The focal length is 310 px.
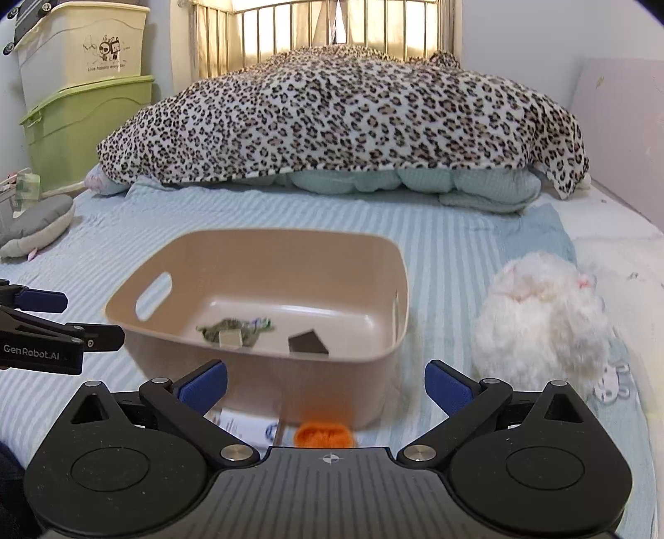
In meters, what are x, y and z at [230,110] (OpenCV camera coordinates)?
(-0.280, -0.498, 0.719)

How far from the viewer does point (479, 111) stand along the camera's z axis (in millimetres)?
563

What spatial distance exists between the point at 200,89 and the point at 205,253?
0.74 m

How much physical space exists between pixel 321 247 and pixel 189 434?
32.7 centimetres

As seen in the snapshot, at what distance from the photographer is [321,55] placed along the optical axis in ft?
3.85

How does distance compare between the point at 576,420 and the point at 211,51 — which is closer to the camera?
the point at 576,420

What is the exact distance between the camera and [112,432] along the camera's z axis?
54mm

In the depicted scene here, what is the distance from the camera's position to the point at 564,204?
601 mm

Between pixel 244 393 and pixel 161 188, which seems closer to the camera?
pixel 244 393

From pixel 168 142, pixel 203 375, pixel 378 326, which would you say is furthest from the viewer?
pixel 168 142

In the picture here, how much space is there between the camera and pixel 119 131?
80.6 centimetres

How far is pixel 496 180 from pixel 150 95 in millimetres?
1638

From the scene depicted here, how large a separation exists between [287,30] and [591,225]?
1991 mm

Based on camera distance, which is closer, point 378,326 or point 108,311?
point 108,311

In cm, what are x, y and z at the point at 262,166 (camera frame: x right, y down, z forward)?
(-18.5, -33.0, 76.1)

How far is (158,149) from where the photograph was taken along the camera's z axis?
0.79 m

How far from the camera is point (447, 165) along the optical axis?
0.64 m

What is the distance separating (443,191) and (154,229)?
0.73 m

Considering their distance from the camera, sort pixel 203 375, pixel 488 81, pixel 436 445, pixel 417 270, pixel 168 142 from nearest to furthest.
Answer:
pixel 436 445
pixel 203 375
pixel 417 270
pixel 488 81
pixel 168 142

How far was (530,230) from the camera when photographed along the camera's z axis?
58.7 cm

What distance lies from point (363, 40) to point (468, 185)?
1.48 metres

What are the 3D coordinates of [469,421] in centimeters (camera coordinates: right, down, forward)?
(3.5, 3.3, 6.8)

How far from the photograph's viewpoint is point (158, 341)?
0.22 metres
